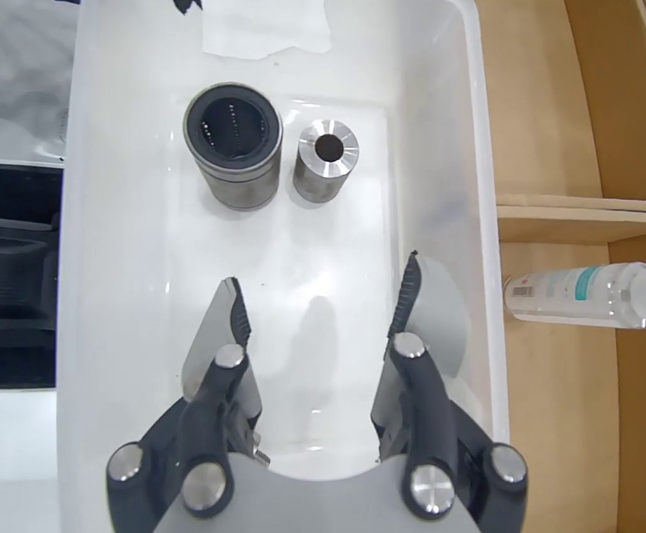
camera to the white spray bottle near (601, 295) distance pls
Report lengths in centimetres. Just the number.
18
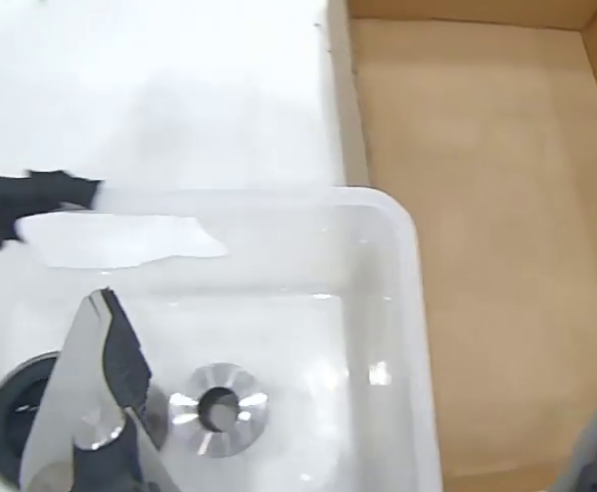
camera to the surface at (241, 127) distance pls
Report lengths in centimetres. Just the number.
31
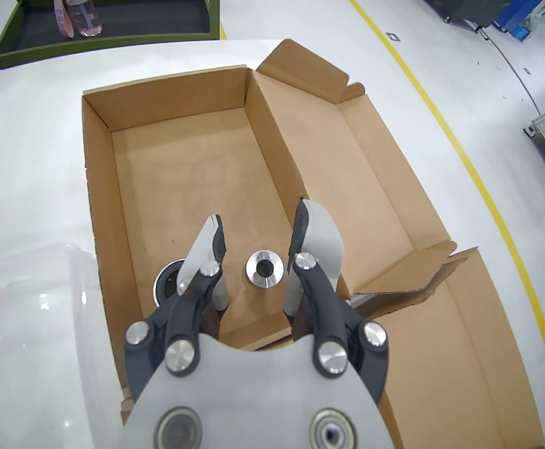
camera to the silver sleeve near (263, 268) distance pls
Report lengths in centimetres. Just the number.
21
